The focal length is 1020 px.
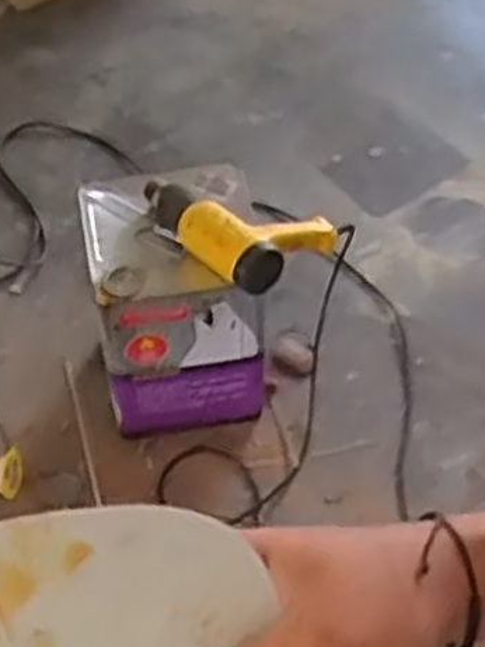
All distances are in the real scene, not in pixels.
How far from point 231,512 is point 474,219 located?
735mm

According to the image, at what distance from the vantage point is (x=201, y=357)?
4.819ft

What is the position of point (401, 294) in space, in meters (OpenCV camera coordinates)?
(0.276, -0.049, 1.818)

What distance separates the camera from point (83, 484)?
160.9cm

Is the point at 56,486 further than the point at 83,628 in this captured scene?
Yes

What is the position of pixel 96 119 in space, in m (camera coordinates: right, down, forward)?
(-0.304, -0.417, 2.131)

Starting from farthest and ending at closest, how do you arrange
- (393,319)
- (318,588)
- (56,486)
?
(393,319)
(56,486)
(318,588)

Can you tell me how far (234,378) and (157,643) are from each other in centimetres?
117.7

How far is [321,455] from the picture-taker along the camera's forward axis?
1588 mm

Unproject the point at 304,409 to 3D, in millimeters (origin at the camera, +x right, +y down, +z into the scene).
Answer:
(100, 140, 1668)

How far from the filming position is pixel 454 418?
1.69 metres

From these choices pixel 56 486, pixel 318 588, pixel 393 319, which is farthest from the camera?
pixel 393 319

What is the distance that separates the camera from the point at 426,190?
199.1cm

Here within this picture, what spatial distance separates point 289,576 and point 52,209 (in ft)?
5.61

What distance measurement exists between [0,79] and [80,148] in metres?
0.39

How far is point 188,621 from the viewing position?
1.118 ft

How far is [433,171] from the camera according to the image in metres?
2.07

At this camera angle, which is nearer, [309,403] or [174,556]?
[174,556]

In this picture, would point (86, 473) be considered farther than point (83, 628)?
Yes

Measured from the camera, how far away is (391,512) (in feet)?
5.37

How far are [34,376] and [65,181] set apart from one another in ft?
1.33

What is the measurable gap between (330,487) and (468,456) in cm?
23.0

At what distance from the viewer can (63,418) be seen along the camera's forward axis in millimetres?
1599
